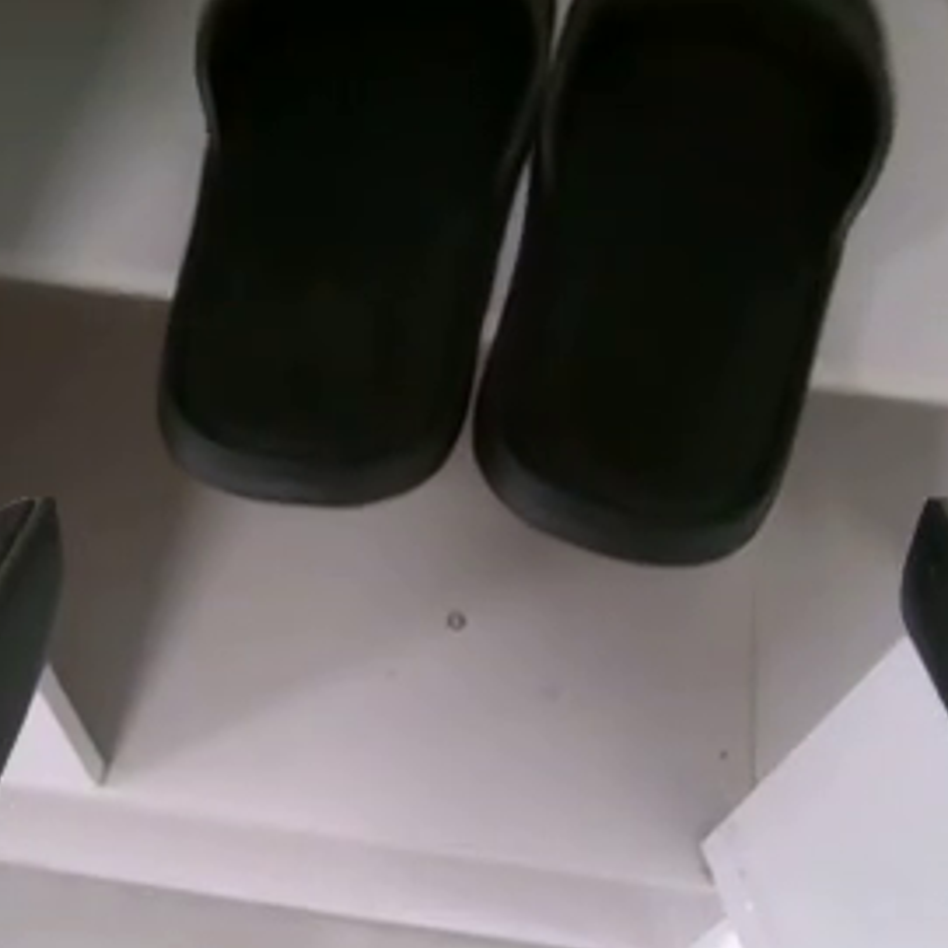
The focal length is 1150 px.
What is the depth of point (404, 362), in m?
0.264
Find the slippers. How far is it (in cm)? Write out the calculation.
Pixel: (536, 257)
Endpoints: (525, 203), (831, 291)
Size in pixels = √((831 − 525)² + (291 − 203)²) = 318 px
True size ≈ 7.6 cm
Distance = focal length × true size ÷ size in pixels = 1150 × 7.6 ÷ 318 = 27.5 cm
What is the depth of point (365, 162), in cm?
28.0
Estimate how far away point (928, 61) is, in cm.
33.1
